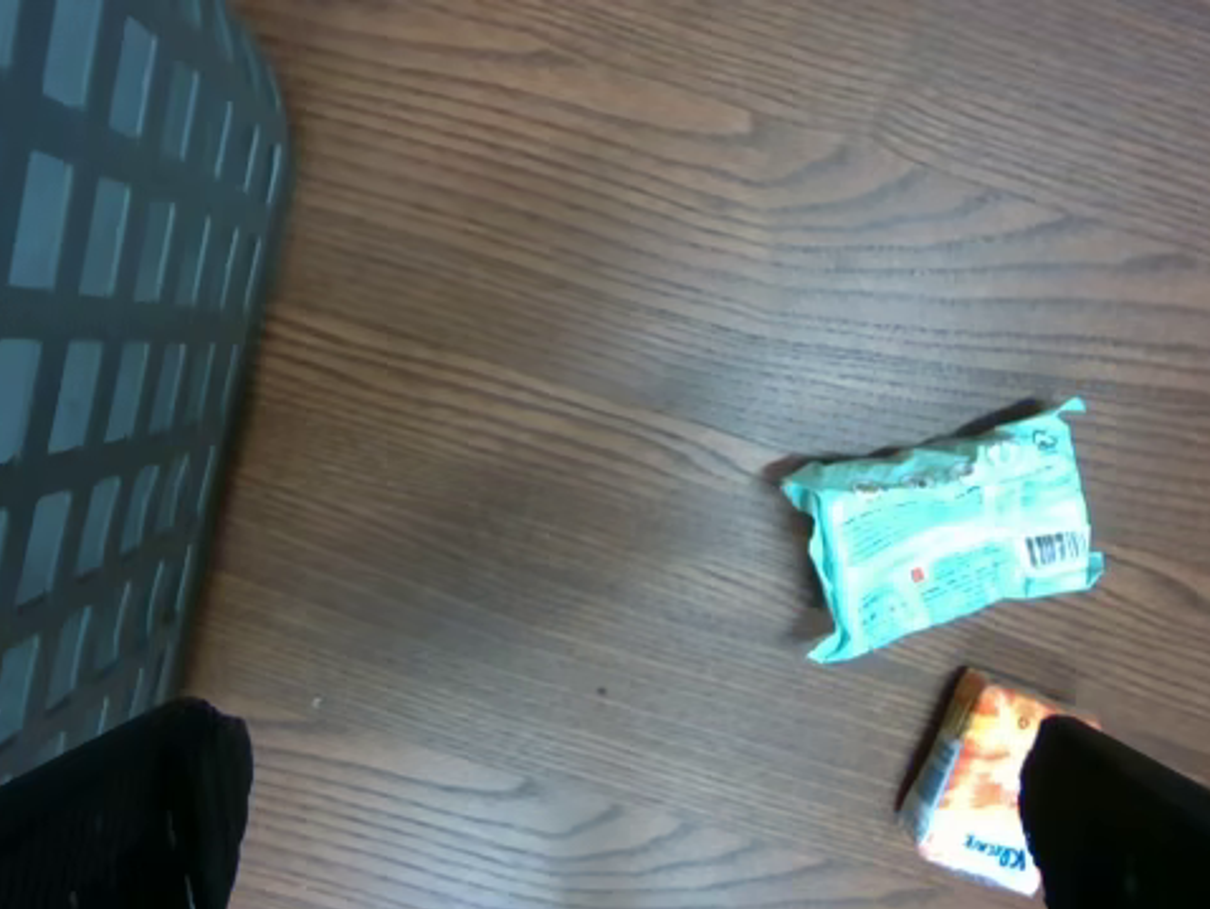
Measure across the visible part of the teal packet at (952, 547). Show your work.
Physical span: about 6.9 cm
Edges: (926, 443), (968, 612)
Apparent span = sqrt((968 - 926)^2 + (612 - 443)^2) = 174 px
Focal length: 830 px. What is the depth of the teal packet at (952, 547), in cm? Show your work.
Depth = focal length * physical span / apparent span = 830 * 6.9 / 174 = 32.9 cm
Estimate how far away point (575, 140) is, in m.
0.318
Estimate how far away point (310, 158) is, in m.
0.317
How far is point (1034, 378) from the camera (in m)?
0.333
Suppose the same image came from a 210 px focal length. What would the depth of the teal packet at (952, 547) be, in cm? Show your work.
Depth = focal length * physical span / apparent span = 210 * 6.9 / 174 = 8.3 cm
